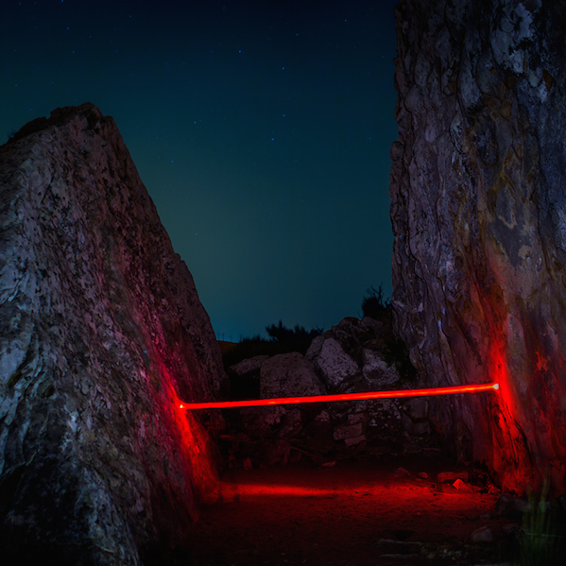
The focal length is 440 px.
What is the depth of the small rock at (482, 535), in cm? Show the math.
Opposite edges: (469, 535), (492, 535)
True size ≈ 19.2 cm
Size in the image = 492 − 469 = 23 px
Depth = focal length × true size / size in the image = 440 × 19.2 / 23 = 367.3 cm
